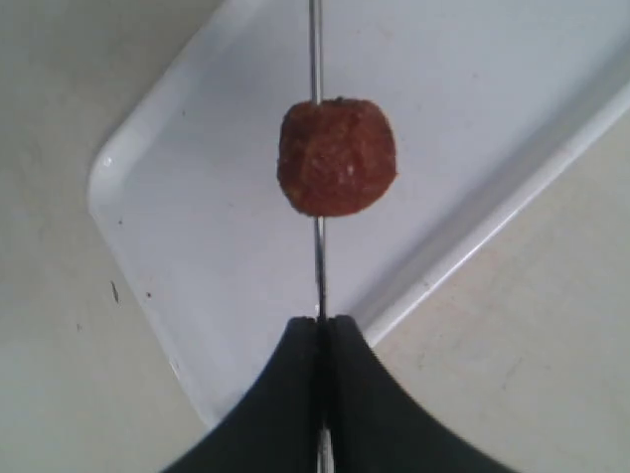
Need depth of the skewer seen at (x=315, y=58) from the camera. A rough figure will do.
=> It's about 242 mm away.
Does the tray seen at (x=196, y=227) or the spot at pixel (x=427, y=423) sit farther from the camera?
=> That would be the tray seen at (x=196, y=227).
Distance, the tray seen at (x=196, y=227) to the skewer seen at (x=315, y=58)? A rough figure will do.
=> Roughly 106 mm.
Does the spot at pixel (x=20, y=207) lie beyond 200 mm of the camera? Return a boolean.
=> True
